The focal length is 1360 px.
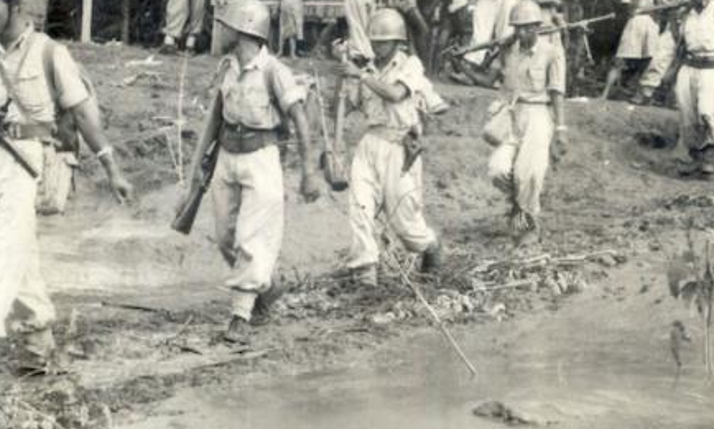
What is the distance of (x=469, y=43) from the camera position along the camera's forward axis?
1555cm

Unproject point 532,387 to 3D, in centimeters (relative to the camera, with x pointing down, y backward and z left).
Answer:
(83, -658, -84)

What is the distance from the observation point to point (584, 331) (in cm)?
774

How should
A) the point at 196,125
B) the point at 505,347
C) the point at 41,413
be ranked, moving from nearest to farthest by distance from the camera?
the point at 41,413
the point at 505,347
the point at 196,125

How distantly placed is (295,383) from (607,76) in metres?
11.7

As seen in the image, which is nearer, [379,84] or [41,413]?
[41,413]

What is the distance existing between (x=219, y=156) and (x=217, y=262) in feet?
7.33

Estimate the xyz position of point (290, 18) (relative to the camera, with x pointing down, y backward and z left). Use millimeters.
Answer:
(-2163, -15039, 736)

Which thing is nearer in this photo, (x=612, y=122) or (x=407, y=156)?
(x=407, y=156)

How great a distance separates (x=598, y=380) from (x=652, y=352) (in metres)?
0.62

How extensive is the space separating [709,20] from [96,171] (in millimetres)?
5605

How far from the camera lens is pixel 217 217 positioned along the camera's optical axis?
7.51 meters

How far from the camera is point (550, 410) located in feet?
20.2

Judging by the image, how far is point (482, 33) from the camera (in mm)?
14582

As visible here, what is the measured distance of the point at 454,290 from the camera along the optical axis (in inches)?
332

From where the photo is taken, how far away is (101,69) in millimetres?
13695

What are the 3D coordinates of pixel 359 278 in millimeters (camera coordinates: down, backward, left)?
(401, -8528, -15)

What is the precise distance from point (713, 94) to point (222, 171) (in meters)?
6.52

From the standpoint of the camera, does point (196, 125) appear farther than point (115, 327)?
Yes

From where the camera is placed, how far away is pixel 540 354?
7255mm

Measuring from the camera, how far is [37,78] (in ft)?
20.5

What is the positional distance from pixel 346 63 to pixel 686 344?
106 inches

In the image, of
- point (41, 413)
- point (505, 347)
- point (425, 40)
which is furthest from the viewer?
point (425, 40)
